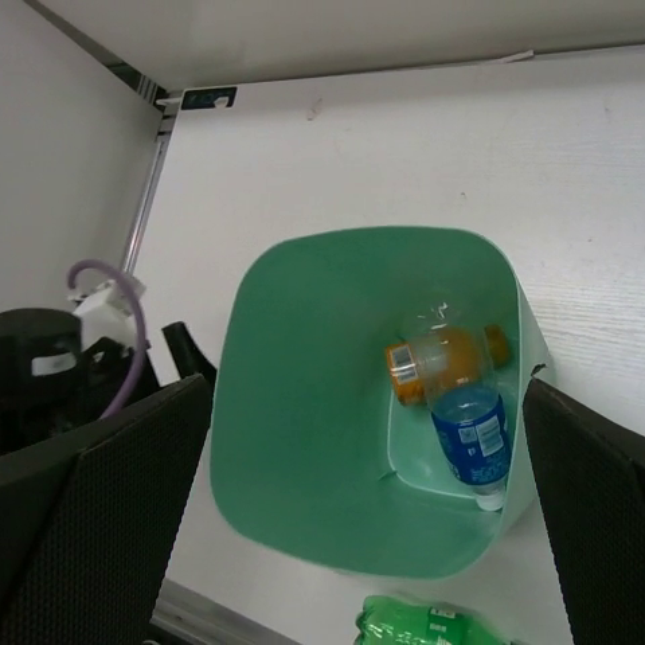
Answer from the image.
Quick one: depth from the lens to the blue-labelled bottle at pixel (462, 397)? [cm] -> 46.0
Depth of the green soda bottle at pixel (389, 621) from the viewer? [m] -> 0.488
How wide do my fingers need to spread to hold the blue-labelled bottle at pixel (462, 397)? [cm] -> 6.2
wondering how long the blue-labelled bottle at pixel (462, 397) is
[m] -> 0.175
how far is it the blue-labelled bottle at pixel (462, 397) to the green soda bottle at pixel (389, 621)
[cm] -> 22.5
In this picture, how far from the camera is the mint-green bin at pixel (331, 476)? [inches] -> 18.1
